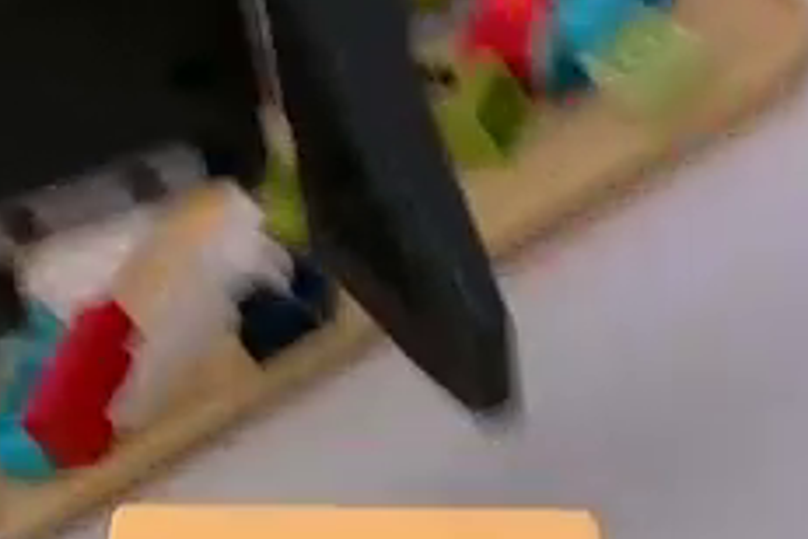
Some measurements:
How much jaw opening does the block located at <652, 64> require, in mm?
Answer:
about 36 millimetres
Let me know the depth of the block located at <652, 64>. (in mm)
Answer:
about 490 millimetres
